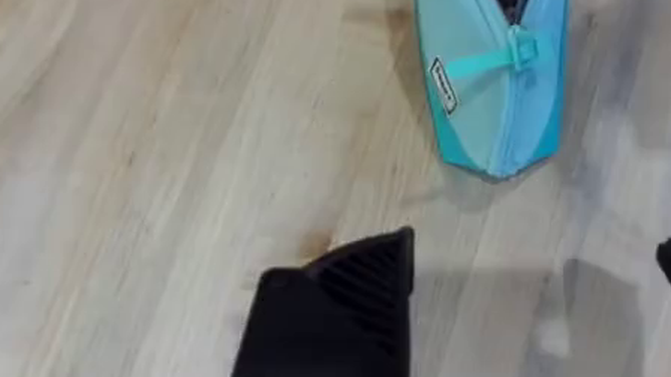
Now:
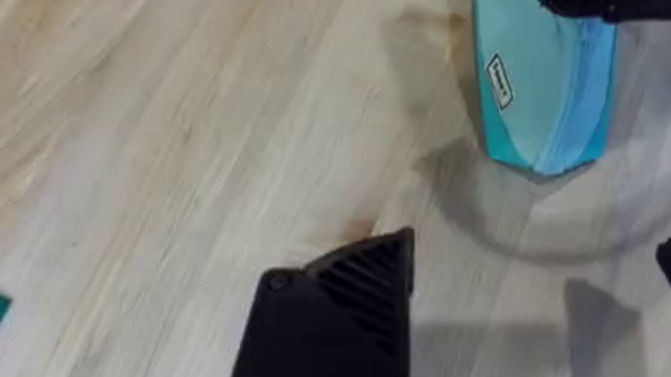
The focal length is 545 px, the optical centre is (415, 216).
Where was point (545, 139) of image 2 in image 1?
[494, 142]
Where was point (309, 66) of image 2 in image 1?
[251, 75]
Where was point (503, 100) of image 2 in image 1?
[449, 105]
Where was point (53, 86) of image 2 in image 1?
out of view
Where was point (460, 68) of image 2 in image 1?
[405, 68]
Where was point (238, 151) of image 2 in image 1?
[185, 172]
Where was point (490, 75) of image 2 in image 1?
[434, 79]
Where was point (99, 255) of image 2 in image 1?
[53, 291]
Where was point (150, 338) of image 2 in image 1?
[113, 372]
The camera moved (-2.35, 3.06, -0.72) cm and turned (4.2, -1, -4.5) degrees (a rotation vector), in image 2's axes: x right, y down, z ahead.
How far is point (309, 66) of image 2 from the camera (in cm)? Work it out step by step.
In image 1: (251, 75)
Lens distortion: small
Without the rotation = (251, 75) rotated by (-4.2, 1, 4.5) degrees = (274, 106)
Disparity in y = 106 − 66 = 40 px
Pixels from centre = 106 − 216 = -110 px
Depth = (focal length × move down − pixels from centre × move ahead) ÷ disparity = (545 × 3.06 − (-110) × (-0.72)) ÷ 40 = (1667.7 − 79.2) ÷ 40 = 1588.5 ÷ 40 = 39.7 cm
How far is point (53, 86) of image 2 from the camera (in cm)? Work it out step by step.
In image 1: out of view, so can't triangulate
Estimated depth ≈ 39.8 cm
